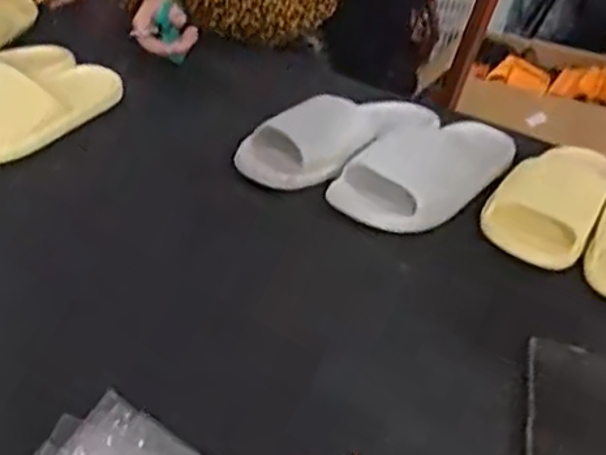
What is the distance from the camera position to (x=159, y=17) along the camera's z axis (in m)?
0.999

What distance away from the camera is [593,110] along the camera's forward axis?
2.368 meters

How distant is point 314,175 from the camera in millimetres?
831

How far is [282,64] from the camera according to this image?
4.079 feet

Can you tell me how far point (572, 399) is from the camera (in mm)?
603

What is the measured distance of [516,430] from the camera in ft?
1.895

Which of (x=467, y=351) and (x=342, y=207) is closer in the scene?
(x=467, y=351)

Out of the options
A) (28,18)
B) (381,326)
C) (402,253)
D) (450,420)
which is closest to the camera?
(450,420)

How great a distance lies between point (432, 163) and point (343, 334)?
0.934ft

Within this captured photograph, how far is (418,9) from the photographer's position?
1419 mm

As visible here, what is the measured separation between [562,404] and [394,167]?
32.1cm

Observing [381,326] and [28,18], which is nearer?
[381,326]

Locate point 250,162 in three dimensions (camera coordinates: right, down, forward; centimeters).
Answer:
(-5.7, -7.2, 83.6)

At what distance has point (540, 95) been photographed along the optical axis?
8.133 ft

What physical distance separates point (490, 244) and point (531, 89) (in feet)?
6.175

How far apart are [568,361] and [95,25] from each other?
87.9 centimetres

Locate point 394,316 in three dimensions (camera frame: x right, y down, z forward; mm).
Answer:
(76, 74, 657)

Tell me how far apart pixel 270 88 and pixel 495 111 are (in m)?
1.289

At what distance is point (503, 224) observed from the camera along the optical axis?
2.614 feet

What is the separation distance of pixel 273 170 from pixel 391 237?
0.518ft

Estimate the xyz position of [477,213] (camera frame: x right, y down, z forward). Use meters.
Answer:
(0.183, -0.015, 0.832)

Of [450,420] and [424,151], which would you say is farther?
[424,151]

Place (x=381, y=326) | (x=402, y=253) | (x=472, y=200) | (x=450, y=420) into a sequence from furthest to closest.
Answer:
1. (x=472, y=200)
2. (x=402, y=253)
3. (x=381, y=326)
4. (x=450, y=420)
